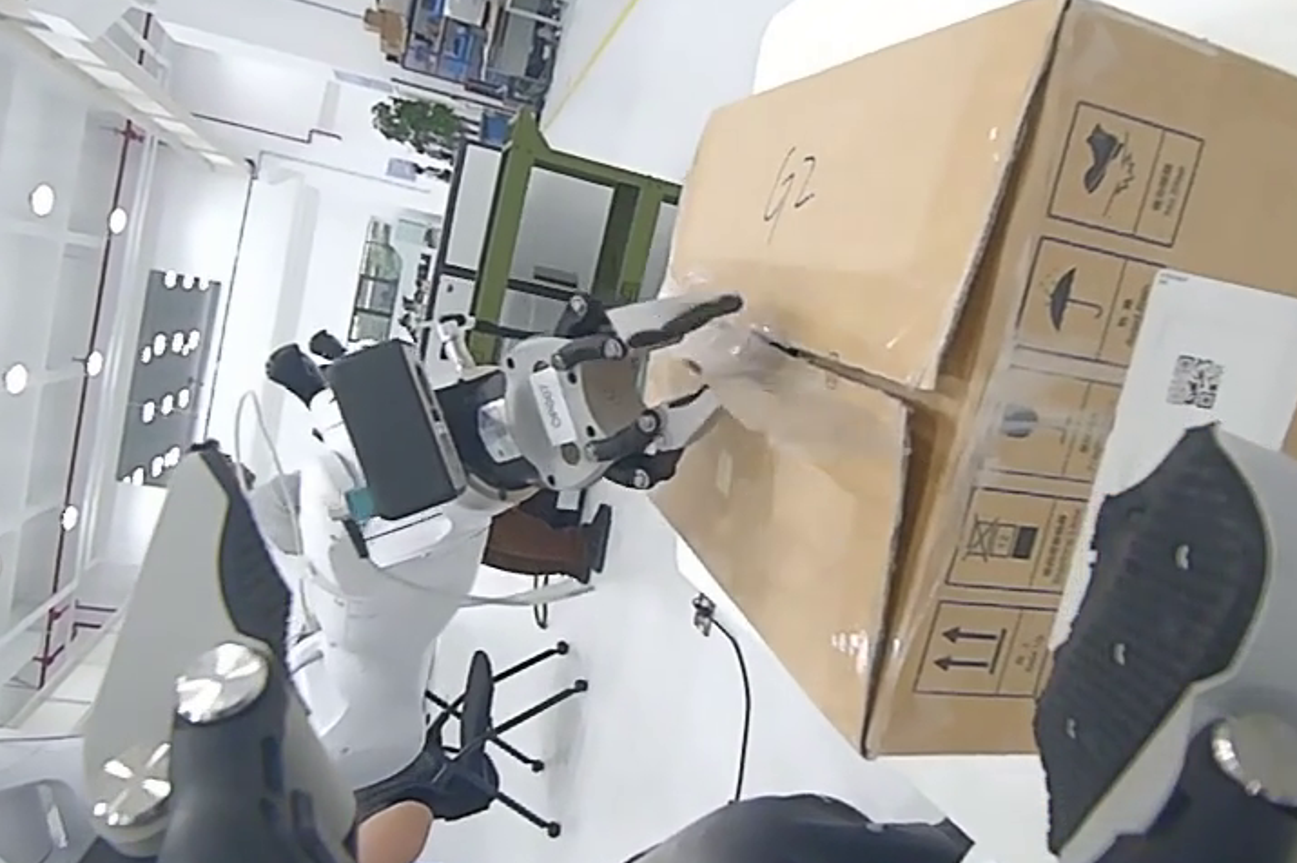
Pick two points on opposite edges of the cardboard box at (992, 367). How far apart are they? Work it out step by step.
Actual size ≈ 23.7 cm
Opposite edges: (854, 742), (1124, 14)
Apparent size = √((1124 - 854)² + (742 - 14)²) = 776 px
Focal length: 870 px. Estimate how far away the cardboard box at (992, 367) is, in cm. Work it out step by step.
Depth = focal length × actual size / apparent size = 870 × 23.7 / 776 = 26.6 cm
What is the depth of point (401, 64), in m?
5.604
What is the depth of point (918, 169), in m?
0.295
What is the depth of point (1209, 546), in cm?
8.1
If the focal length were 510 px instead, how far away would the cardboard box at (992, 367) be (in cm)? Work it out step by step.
Depth = focal length × actual size / apparent size = 510 × 23.7 / 776 = 15.6 cm
